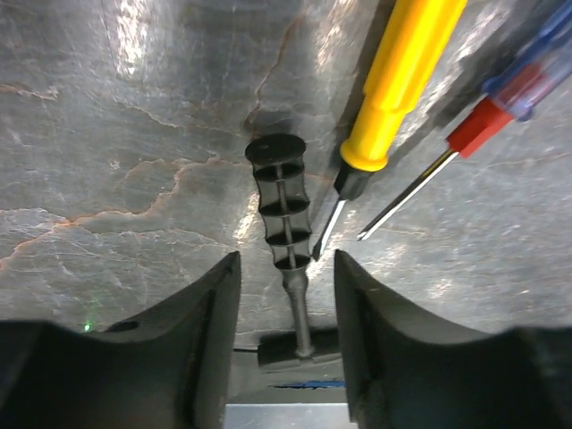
[request] Could you work out how far sideways the hand must move to line up with the red-blue screwdriver at x=500, y=89 in centimetres?
[reply] right: 7.7 centimetres
[request] Looking at the gripper, is the yellow screwdriver at x=402, y=80 off to its left or its right?
[reply] right
[request] Sideways adjustment for the black hammer at x=281, y=206 in centimetres?
[reply] left: 0.2 centimetres
[request] How far ahead, along the approach direction, is the yellow screwdriver at x=402, y=80 from the gripper fingers in centimetres?
[reply] about 2.3 centimetres
